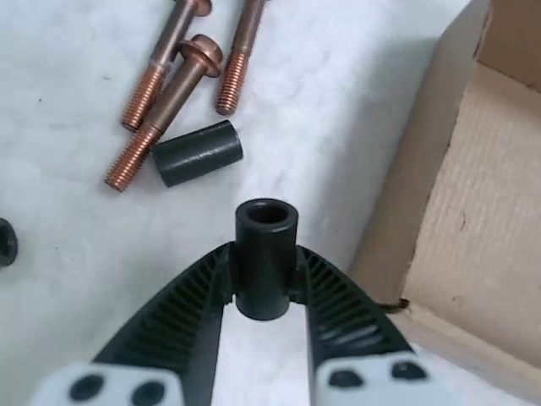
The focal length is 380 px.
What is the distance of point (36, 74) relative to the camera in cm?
16.4

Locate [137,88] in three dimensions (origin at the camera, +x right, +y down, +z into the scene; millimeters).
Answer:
(-61, -50, 165)

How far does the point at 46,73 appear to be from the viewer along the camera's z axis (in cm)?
16.5

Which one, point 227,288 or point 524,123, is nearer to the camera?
point 227,288

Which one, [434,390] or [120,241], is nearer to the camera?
[434,390]

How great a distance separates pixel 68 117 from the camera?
0.163 m

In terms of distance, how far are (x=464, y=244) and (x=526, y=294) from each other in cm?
3.7

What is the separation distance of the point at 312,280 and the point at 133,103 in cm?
10.9

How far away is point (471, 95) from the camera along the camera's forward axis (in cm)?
19.7

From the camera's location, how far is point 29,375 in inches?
5.49

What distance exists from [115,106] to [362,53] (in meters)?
0.124

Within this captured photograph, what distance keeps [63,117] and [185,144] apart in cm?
5.5

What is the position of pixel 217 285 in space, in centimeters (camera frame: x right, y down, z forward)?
(-1.8, 2.4, 11.1)

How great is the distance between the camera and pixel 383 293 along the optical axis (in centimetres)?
12.9

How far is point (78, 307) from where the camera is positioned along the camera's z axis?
14.8cm

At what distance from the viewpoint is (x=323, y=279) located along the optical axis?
11.4 centimetres

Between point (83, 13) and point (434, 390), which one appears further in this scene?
point (83, 13)
